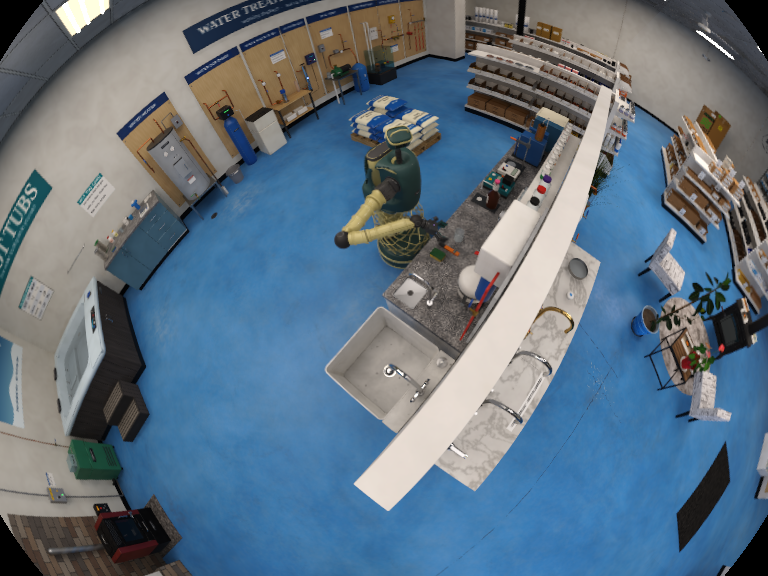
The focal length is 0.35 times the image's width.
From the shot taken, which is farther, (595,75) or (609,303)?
(595,75)

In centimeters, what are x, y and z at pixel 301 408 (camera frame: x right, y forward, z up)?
(-79.1, 231.7, -115.5)

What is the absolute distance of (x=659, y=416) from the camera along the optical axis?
162.7 cm

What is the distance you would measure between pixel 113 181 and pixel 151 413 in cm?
347.8

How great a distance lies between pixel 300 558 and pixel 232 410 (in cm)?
175.3

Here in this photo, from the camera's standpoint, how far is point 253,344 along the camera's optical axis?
8.736ft

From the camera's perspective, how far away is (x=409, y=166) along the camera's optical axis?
178.2cm

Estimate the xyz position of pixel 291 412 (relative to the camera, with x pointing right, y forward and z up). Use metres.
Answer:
(-0.896, 2.307, -1.206)

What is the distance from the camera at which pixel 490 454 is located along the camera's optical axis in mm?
1225

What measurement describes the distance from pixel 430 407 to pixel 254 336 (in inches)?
102.21

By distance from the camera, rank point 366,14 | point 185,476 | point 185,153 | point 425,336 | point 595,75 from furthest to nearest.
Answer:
point 366,14
point 595,75
point 185,153
point 185,476
point 425,336

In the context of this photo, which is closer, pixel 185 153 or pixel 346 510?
pixel 346 510

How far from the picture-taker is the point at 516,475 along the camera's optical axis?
179.2 centimetres

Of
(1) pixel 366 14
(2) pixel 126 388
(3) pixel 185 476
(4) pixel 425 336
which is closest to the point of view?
(4) pixel 425 336

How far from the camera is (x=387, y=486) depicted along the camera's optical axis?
55.2 centimetres

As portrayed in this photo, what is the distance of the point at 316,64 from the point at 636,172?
660.5 cm

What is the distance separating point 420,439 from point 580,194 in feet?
3.602

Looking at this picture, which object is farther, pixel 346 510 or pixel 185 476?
pixel 185 476

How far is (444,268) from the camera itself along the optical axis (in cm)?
176.2

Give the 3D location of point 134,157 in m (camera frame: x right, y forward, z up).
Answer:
(-3.827, 2.491, 2.002)

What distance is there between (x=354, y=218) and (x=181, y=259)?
3.482m

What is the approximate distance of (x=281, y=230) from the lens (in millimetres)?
3312

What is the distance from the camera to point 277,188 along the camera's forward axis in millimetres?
3723
